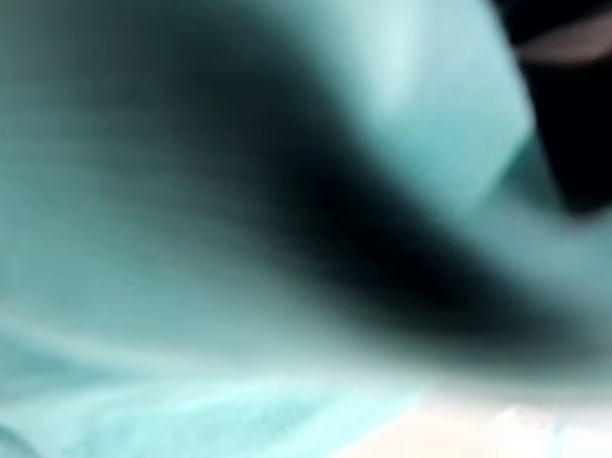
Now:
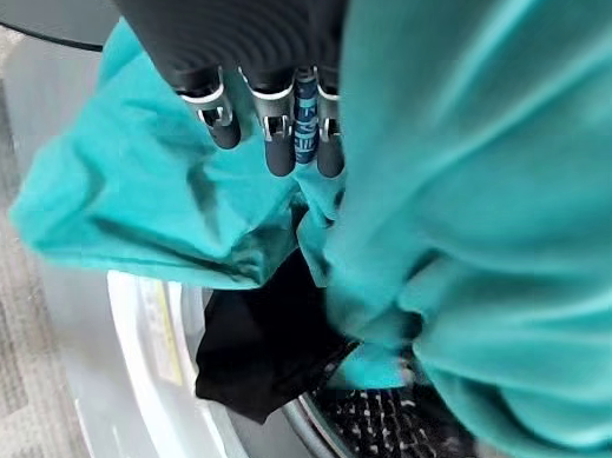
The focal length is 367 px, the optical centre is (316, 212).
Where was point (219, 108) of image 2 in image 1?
out of view
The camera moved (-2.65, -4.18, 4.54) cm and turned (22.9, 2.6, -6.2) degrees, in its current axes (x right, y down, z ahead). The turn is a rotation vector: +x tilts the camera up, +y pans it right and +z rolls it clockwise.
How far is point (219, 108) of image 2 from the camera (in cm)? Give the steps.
Same point in image 1: out of view, so can't triangulate
Depth by eye: about 11.5 cm
